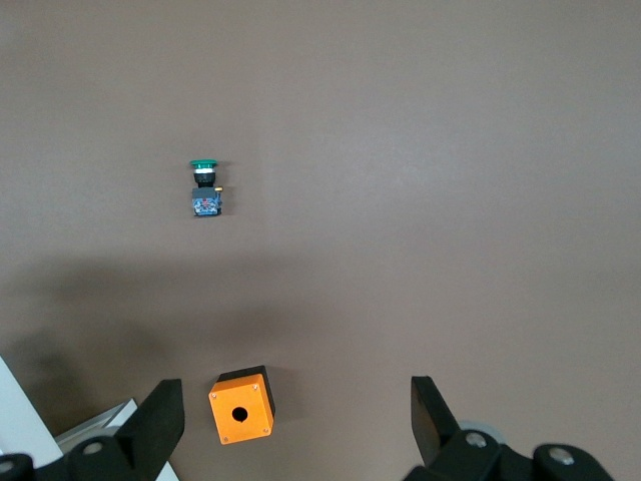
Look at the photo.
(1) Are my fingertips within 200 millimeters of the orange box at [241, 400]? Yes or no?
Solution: no
